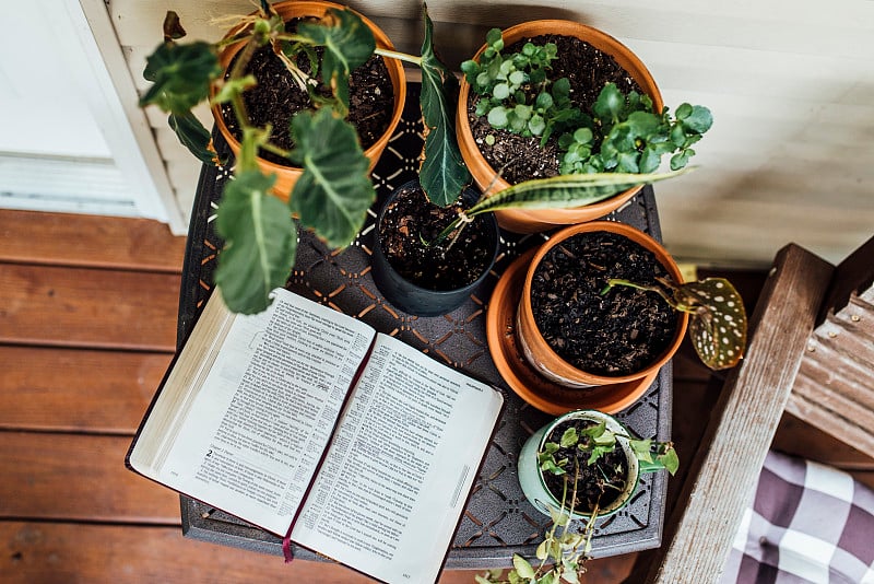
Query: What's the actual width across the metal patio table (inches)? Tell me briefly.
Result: roughly 19.1 inches
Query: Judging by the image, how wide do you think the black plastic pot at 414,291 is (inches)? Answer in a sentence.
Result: I'd estimate 4.6 inches.
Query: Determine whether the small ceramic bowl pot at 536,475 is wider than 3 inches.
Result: yes
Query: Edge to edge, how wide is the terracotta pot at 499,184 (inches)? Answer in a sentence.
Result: That'd be about 7.5 inches.
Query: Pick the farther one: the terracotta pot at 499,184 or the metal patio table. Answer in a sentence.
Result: The metal patio table lies farther out.
